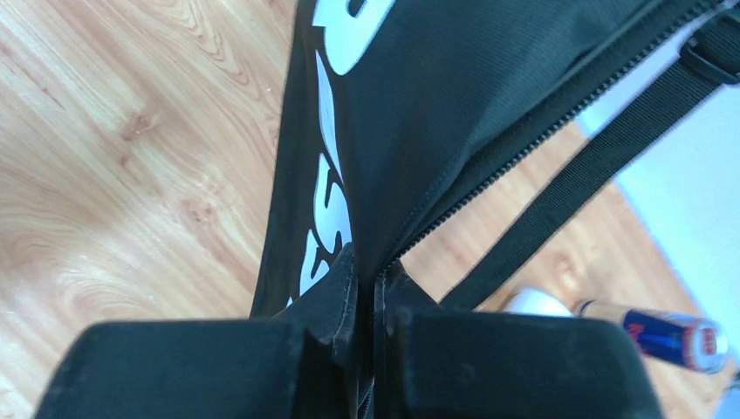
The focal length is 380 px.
Q1. Compute the depth of the bag at [419, 105] in camera coordinates. [meters]
A1. 0.093

Q2. From where this photo was taken, how far away is pixel [540, 103]? [meters]
A2. 0.081

Q3. How far off is the bag at [419, 105] from pixel [354, 29]? [meters]
A3. 0.041

Q4. What's the camera depth reading for pixel [430, 67]? [meters]
A4. 0.090

Q5. Order pixel [736, 158] and pixel [354, 29] by distance to the camera: which is closest?
A5. pixel [354, 29]

